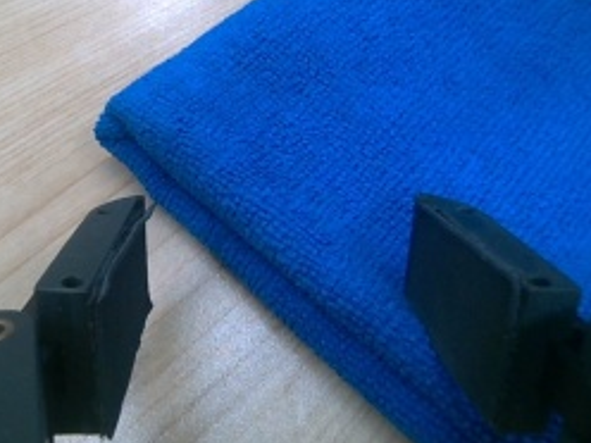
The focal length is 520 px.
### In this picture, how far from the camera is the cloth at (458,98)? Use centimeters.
About 12.7 centimeters.

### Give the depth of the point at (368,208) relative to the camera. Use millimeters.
About 104 millimeters.

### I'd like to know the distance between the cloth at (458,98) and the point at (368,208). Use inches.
About 1.6 inches.

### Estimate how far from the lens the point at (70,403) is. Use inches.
About 2.6 inches.

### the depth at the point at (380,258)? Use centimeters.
About 10.0 centimeters.

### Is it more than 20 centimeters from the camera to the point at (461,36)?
No.

